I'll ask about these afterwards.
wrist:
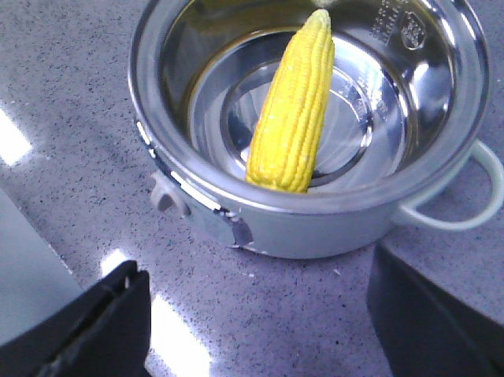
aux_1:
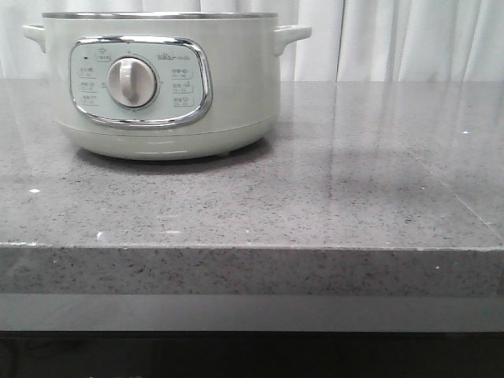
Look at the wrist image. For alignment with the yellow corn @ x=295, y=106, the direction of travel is right.
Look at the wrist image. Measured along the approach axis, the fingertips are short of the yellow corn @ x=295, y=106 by 19.8cm.
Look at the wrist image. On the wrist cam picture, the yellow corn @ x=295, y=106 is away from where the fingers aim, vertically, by 1.9cm up.
